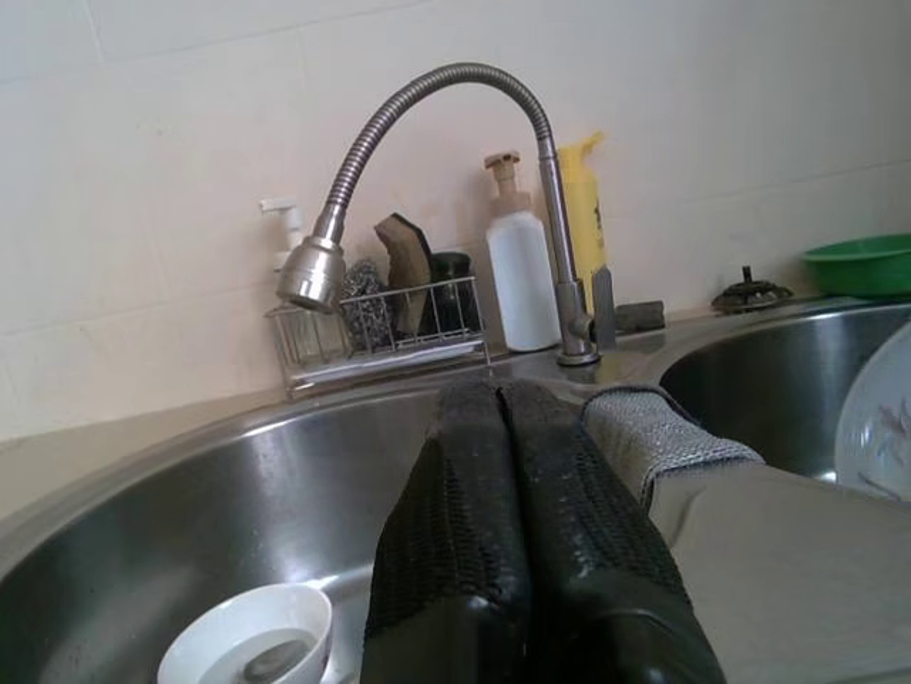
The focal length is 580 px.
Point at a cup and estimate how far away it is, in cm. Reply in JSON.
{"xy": [248, 647], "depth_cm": 43.4}
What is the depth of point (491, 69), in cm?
45.0
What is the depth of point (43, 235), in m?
0.587
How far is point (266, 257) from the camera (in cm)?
59.9
